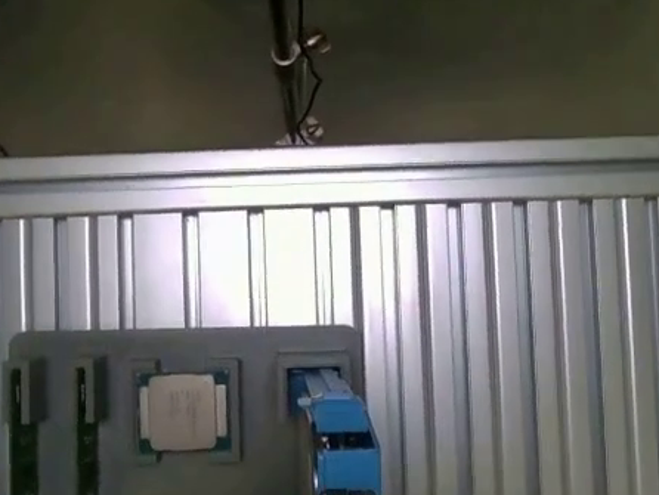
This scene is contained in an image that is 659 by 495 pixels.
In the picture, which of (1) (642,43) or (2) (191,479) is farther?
(1) (642,43)

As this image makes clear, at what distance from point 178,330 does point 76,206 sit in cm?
9.9

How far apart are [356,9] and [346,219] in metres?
0.982

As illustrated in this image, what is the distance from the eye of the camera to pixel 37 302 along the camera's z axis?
339mm

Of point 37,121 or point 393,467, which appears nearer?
point 393,467

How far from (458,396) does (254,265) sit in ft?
0.474

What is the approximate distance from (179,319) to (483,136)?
983 mm

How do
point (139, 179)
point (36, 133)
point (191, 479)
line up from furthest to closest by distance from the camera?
point (36, 133), point (139, 179), point (191, 479)

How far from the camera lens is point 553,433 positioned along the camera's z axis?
34.3 centimetres

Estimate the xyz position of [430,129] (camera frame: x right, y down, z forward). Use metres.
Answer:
(0.202, -0.236, 1.193)

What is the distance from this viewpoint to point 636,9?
1.257m

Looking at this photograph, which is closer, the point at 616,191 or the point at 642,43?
the point at 616,191

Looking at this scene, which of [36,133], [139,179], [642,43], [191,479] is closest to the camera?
[191,479]

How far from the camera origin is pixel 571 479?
0.342m

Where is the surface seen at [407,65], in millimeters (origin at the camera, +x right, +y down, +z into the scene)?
(156, -366, 1206)

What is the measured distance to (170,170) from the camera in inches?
13.76

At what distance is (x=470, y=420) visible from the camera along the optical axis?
343mm

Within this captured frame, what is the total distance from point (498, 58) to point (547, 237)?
966 mm

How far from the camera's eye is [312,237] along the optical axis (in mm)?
351

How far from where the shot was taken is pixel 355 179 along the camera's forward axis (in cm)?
35.6

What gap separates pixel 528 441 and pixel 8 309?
0.321m

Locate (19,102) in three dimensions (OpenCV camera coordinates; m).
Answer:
(-0.635, -0.297, 1.174)

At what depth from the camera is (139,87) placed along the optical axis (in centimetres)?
118.8
